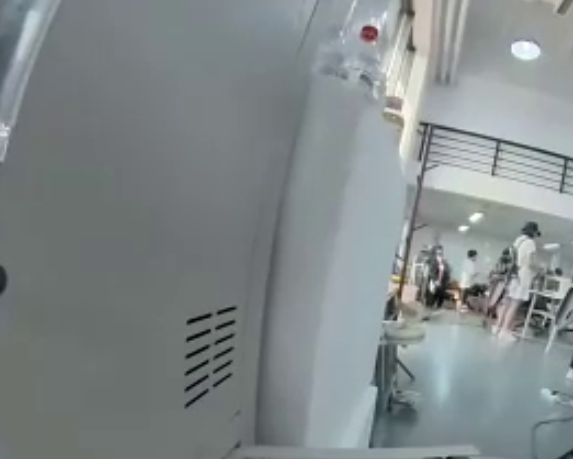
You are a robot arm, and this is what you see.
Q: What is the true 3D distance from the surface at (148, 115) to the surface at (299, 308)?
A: 23.9 centimetres
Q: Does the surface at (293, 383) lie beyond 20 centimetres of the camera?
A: Yes
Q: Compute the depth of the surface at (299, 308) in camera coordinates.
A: 34.1 centimetres
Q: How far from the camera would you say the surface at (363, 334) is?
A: 53.1 centimetres
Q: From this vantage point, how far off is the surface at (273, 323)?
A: 34.2 centimetres
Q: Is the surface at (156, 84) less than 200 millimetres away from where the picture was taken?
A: Yes
